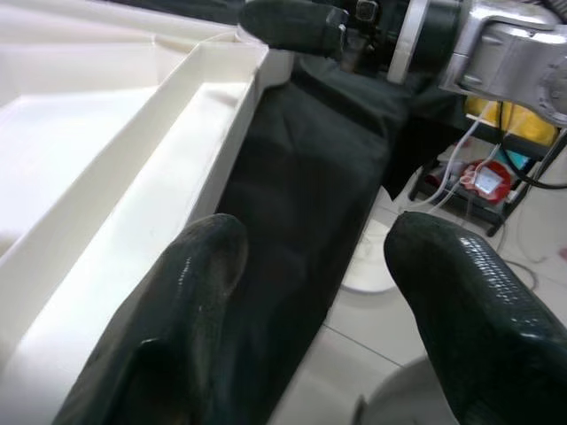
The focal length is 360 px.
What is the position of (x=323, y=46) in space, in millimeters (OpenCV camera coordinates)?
(23, -107, 226)

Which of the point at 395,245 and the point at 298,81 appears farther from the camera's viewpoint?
the point at 298,81

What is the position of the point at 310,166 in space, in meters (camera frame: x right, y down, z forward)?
(0.016, -0.035, 0.260)

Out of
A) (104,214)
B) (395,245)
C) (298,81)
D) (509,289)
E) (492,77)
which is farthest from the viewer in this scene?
(298,81)

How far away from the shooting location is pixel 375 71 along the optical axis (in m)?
0.248

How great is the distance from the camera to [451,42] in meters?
0.217

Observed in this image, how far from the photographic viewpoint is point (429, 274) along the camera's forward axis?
8.1cm

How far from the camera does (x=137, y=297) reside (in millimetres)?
63

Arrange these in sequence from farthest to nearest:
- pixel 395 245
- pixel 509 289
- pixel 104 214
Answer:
pixel 104 214 > pixel 395 245 > pixel 509 289

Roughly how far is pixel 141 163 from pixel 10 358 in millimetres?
120

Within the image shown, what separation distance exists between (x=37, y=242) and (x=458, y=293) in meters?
0.136

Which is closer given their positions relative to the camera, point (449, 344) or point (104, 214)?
point (449, 344)

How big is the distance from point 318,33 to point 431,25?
68mm

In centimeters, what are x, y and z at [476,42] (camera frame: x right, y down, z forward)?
(11.4, -10.5, 21.6)

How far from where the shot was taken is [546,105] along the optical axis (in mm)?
227

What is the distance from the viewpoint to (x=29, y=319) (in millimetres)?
138

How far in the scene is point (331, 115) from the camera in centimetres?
31.9

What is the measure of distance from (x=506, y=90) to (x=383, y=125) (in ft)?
0.315

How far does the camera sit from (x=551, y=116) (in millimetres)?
229

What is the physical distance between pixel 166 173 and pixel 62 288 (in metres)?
0.075

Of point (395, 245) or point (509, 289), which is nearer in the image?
point (509, 289)

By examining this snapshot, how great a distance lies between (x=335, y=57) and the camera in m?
0.238
